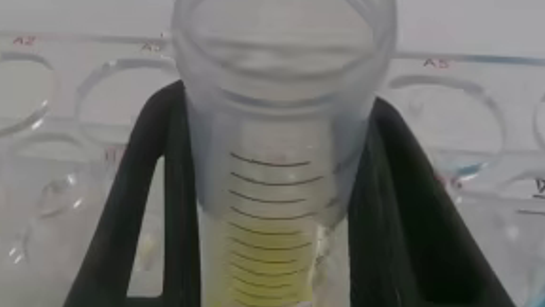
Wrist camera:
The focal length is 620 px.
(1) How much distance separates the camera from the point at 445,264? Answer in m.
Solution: That's 0.088 m.
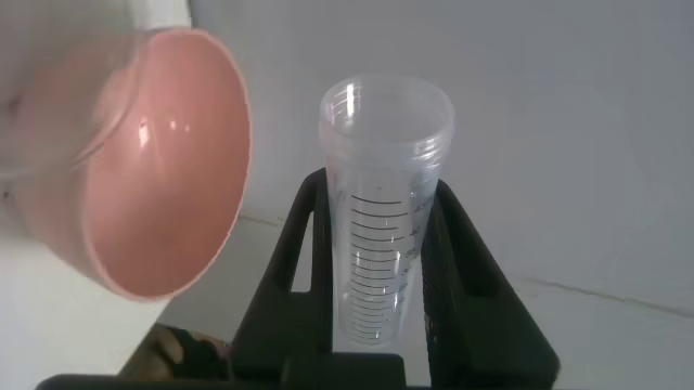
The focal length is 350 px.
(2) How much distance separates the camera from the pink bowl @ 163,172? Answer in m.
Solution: That's 0.240 m.
